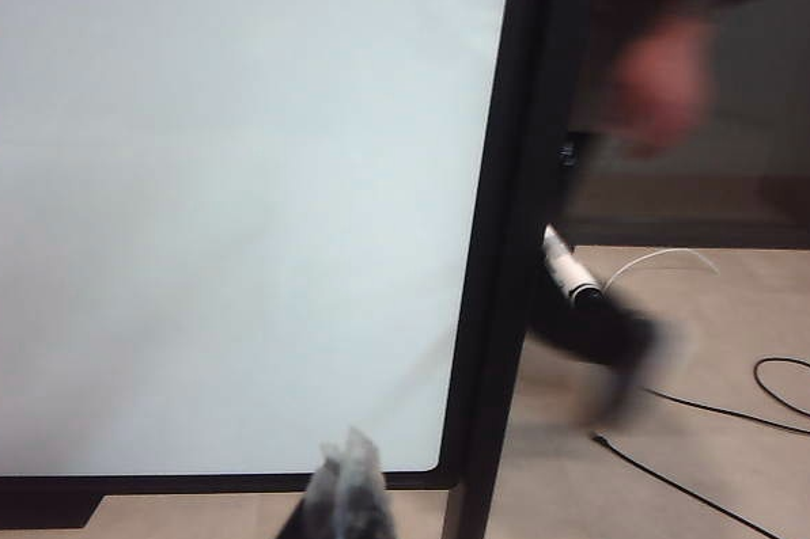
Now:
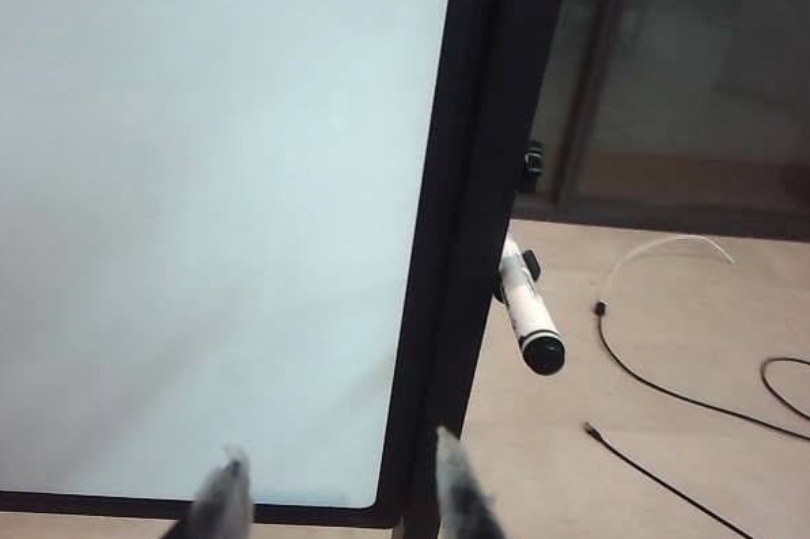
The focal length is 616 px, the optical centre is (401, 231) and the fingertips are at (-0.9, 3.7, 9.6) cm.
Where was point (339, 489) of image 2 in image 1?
[401, 457]
